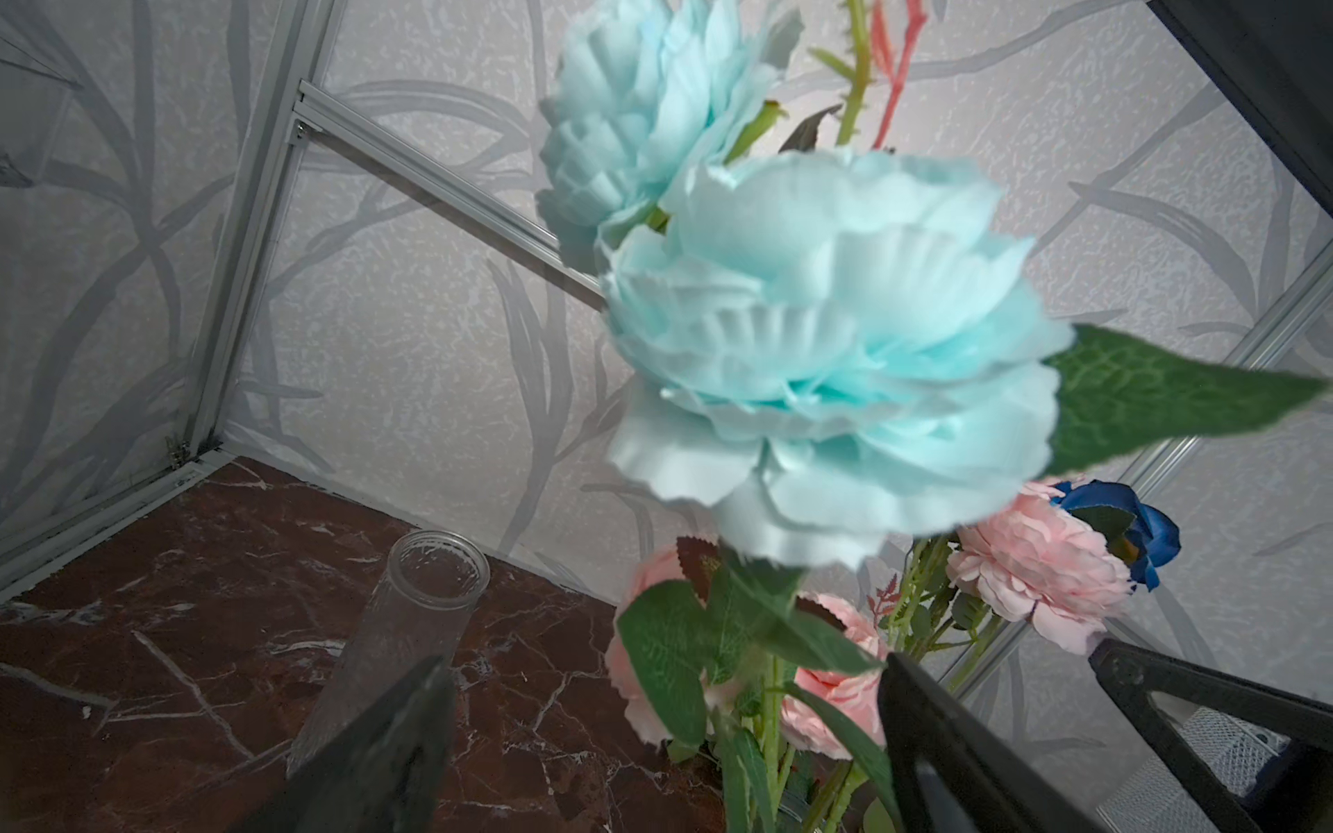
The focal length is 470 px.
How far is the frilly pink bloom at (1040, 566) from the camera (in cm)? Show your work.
True size ≈ 5.8 cm
Edges: (1005, 618), (1075, 518)
Apparent size = √((1075 − 1005)² + (618 − 518)²) = 122 px
Depth = focal length × true size ÷ apparent size = 470 × 5.8 ÷ 122 = 22.3 cm
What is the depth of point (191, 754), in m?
0.333
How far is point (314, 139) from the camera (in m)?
0.501
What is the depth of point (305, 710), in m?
0.390
